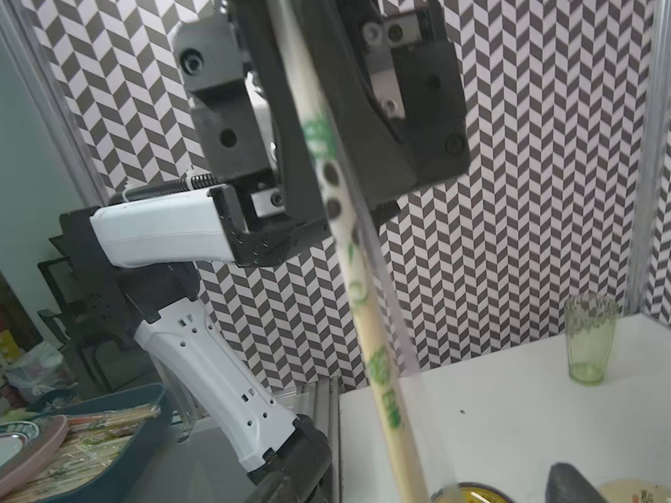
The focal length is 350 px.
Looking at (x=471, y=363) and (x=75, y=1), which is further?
(x=471, y=363)

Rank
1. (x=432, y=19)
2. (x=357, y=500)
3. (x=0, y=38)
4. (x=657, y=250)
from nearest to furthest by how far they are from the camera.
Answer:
(x=432, y=19) < (x=357, y=500) < (x=0, y=38) < (x=657, y=250)

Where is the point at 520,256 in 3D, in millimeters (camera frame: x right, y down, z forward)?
(379, 8, 663)

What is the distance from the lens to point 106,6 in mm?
569

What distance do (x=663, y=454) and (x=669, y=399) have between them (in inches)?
4.93

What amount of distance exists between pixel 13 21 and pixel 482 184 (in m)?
0.695

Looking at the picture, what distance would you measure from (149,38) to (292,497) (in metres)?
0.643

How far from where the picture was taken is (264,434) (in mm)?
394

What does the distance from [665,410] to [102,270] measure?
2.547ft

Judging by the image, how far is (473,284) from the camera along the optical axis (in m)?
0.677

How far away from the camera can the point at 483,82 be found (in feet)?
1.909

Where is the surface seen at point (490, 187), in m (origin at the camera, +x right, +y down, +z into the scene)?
(0.295, -0.111, 0.628)

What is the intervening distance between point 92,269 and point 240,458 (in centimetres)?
23.3

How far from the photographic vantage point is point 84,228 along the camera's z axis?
0.361m

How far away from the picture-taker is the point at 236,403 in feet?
1.299

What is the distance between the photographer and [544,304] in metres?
0.692

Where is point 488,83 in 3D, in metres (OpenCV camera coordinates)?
(0.262, -0.264, 0.582)

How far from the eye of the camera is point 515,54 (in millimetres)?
571

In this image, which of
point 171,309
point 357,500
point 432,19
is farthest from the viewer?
point 357,500

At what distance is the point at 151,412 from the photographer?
25.71 inches

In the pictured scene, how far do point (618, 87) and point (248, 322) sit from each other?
2.608ft

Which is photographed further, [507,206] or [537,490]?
[507,206]

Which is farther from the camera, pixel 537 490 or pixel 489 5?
pixel 489 5
